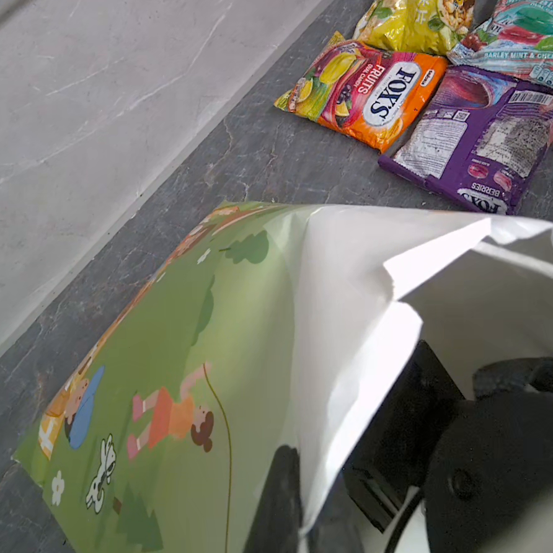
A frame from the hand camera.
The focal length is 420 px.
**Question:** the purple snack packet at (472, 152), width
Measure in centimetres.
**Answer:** 11.8 cm

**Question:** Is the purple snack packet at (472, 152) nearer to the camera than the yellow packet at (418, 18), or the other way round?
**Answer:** The purple snack packet

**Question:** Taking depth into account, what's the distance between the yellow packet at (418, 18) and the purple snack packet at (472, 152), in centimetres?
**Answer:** 19.6 cm

